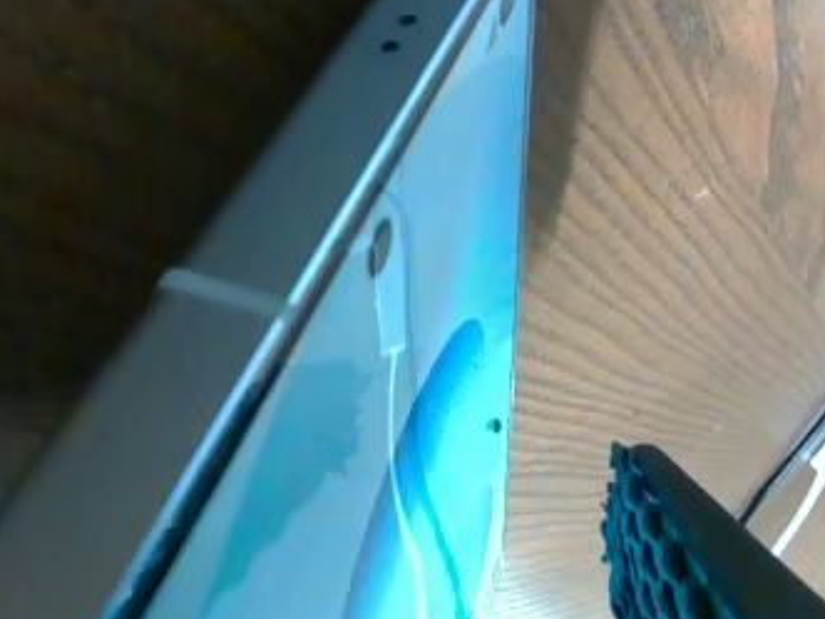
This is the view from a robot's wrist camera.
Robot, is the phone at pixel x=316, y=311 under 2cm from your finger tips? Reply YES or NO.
NO
